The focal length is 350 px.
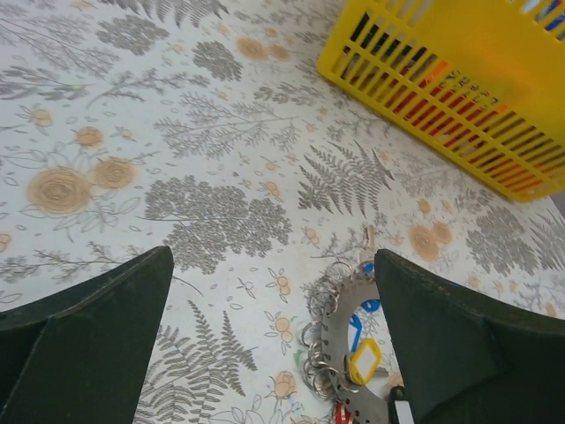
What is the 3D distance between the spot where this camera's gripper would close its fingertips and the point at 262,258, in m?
0.15

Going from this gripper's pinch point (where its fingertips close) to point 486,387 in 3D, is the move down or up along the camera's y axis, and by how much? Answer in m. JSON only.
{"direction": "down", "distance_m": 0.018}

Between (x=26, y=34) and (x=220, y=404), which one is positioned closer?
(x=220, y=404)

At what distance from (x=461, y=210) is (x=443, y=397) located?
429mm

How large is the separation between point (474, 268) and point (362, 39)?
11.96 inches

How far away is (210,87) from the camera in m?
0.37

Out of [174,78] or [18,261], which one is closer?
[18,261]

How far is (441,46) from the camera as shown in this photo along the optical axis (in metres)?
0.37

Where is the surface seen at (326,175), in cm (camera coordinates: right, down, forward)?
(5.6, -4.4, 38.3)

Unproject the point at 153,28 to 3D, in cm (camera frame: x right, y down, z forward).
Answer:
(-13.3, -20.2, 37.2)

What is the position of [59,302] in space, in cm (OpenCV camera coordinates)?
(-5.5, 2.2, 8.6)

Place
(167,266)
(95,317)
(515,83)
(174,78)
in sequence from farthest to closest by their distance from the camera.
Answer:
(515,83) → (174,78) → (167,266) → (95,317)

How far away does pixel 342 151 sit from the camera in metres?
0.41

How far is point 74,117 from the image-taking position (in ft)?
0.94

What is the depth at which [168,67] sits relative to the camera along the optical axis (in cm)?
35.5

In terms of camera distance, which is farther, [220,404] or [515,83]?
[515,83]

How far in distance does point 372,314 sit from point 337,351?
2.44 inches

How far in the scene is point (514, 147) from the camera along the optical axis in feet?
1.47

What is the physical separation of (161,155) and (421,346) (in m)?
0.26

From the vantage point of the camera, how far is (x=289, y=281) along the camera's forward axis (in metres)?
0.30

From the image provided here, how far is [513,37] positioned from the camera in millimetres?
344

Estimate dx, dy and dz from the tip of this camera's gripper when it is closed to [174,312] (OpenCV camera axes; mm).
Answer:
(-72, 52, 100)

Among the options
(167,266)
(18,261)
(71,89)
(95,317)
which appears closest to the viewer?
(95,317)

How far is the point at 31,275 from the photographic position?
8.73 inches

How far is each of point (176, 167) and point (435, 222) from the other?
31.6cm

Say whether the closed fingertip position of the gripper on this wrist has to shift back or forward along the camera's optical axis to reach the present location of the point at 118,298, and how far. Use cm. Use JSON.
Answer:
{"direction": "back", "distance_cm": 4.8}

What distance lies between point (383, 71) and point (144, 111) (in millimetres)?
283
